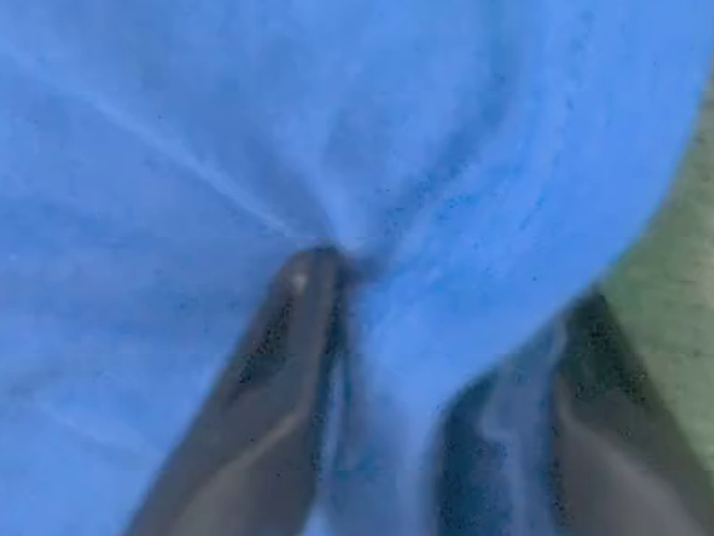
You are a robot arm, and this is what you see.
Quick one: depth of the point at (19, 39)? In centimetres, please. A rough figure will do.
Approx. 11 centimetres

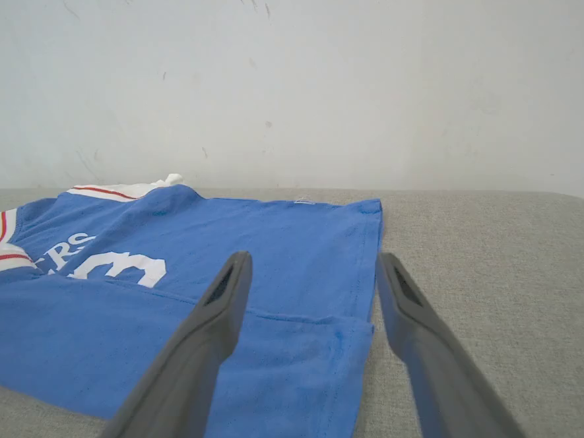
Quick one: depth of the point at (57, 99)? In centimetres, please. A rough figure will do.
Approx. 57 centimetres

